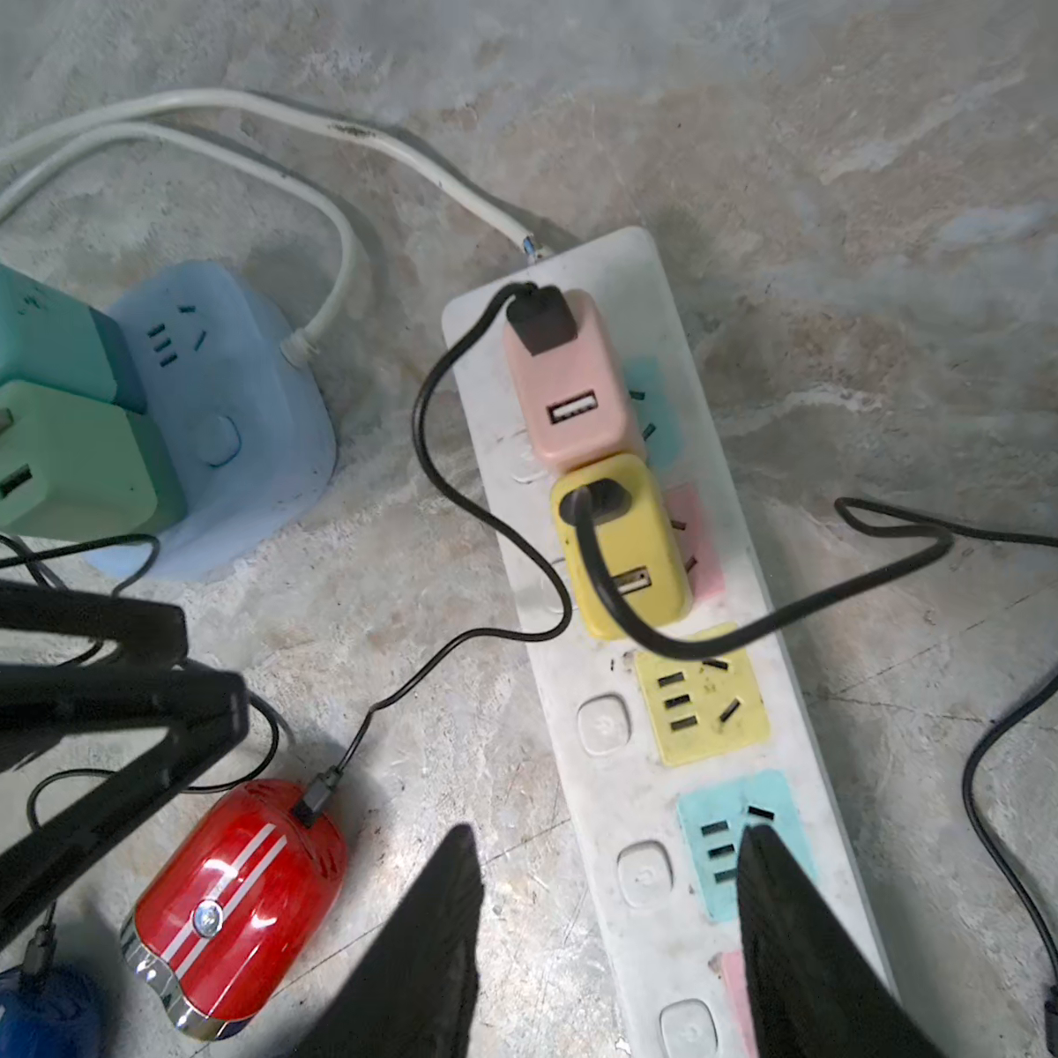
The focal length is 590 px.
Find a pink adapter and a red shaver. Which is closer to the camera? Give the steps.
Pink adapter: pixel (566, 383), depth ≈ 14.9 cm
Red shaver: pixel (239, 908), depth ≈ 19.8 cm
Compare the depths: 14.9 < 19.8
Closer to the camera: pink adapter
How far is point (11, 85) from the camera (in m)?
0.291
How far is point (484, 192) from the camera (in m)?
0.244
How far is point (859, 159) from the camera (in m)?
0.223
